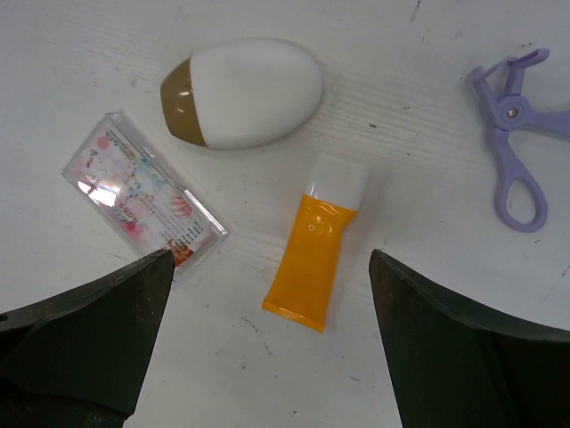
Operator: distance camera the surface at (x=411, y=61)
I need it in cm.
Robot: 20.4 centimeters.
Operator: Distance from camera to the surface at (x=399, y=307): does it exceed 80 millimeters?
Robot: Yes.
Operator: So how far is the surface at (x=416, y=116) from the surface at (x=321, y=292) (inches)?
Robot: They're about 4.8 inches apart.
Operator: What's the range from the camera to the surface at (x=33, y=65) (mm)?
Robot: I'd say 253 millimeters.
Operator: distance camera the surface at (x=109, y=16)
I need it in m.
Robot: Around 0.235 meters.
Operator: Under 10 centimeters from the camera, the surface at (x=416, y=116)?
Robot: No.
